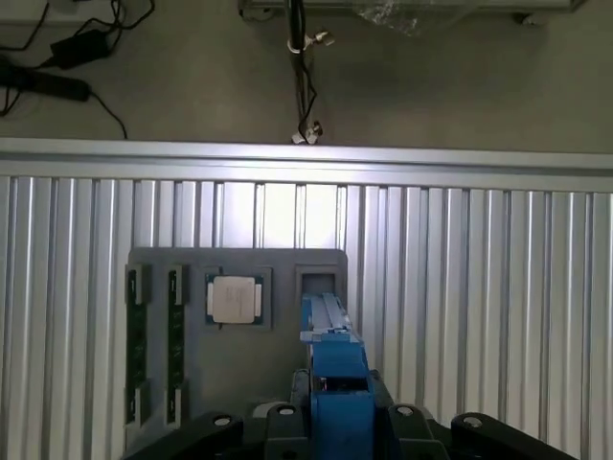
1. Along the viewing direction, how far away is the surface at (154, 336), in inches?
Depth: 14 inches.
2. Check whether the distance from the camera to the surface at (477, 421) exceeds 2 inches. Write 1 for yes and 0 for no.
1
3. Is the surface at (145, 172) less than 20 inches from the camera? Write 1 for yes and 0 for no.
1
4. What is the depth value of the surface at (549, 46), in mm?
1238 millimeters from the camera.
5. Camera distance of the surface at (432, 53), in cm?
123 centimeters or so.
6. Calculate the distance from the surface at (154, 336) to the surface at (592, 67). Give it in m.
It's about 1.54 meters.
